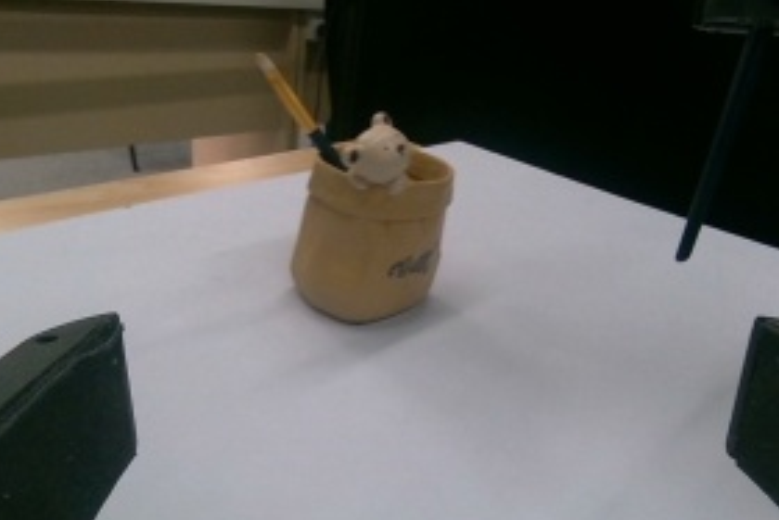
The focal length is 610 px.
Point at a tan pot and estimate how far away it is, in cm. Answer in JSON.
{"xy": [368, 234], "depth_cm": 29.9}
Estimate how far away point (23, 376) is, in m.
0.070
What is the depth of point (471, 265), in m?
0.407
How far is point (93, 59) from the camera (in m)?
1.460
